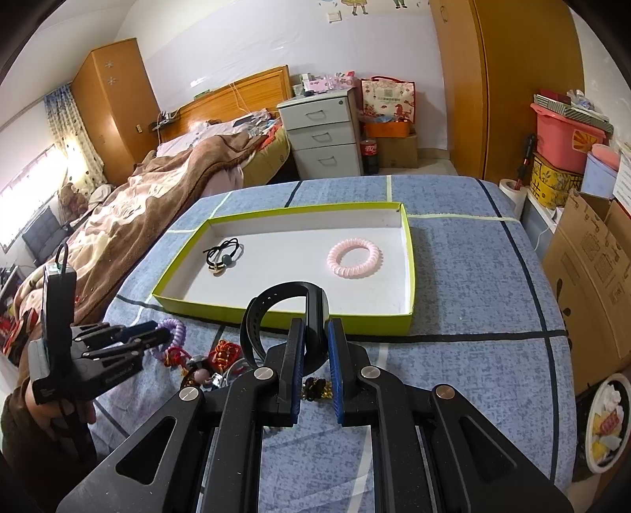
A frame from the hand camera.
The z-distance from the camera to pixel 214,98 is 150 centimetres.
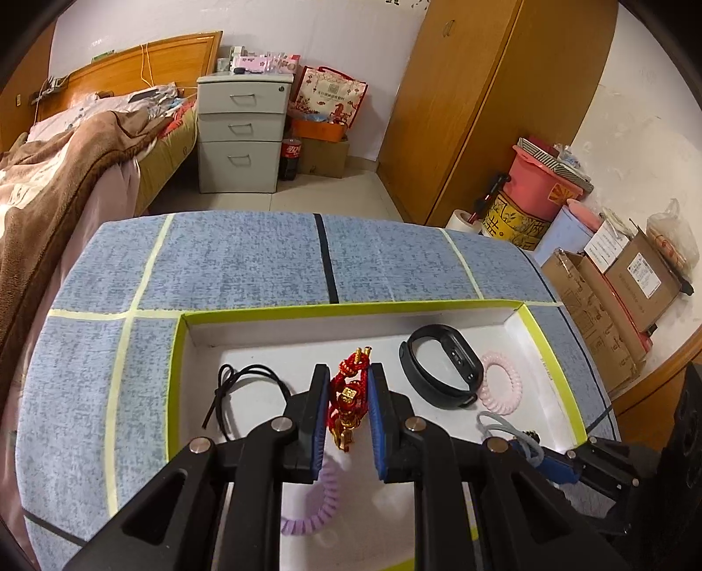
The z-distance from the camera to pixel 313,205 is 121 centimetres.
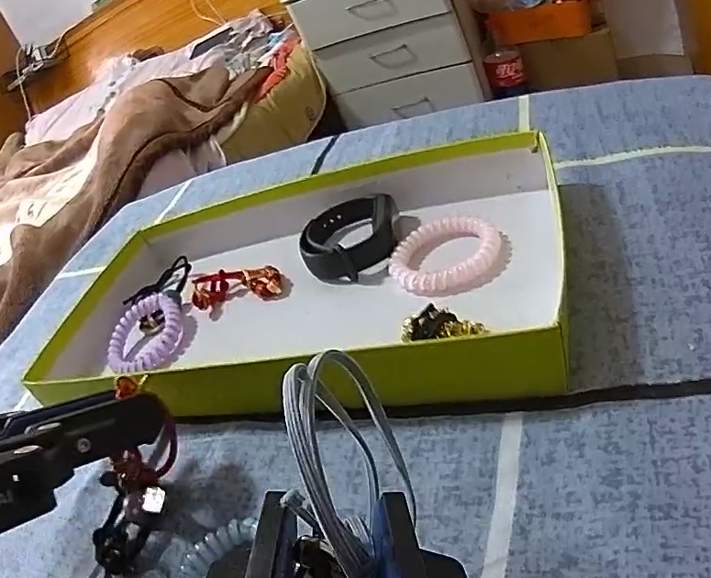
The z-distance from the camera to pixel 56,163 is 143 centimetres.
